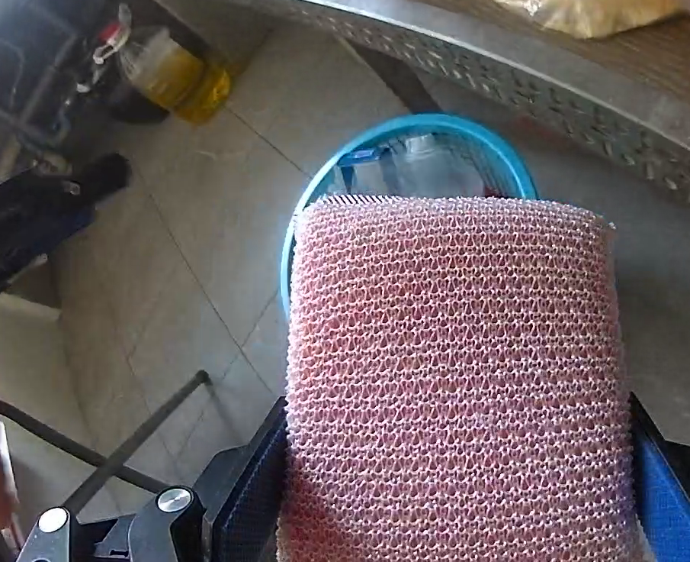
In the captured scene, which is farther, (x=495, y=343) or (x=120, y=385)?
(x=120, y=385)

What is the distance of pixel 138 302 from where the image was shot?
1.03 metres

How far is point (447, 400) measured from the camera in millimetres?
87

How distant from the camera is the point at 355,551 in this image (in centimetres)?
8.3

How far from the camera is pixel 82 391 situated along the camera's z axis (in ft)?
3.69

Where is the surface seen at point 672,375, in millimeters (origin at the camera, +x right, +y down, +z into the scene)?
(342, 104, 403)

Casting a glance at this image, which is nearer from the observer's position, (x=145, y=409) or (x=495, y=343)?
(x=495, y=343)

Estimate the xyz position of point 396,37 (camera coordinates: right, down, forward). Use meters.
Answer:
(0.026, -0.157, 0.274)

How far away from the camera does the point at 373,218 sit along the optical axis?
0.350ft

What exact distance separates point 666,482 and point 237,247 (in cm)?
84.3

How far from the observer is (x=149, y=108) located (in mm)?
1154

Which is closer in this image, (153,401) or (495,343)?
(495,343)

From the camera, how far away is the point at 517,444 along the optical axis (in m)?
0.08

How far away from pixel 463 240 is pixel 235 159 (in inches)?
36.33

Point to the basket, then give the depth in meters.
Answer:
(426, 127), 0.411 meters

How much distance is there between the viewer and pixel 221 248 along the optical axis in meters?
0.89

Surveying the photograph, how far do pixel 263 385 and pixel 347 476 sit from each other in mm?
672

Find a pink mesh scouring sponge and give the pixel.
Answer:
(457, 394)

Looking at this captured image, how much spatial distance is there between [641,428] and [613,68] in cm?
16.3
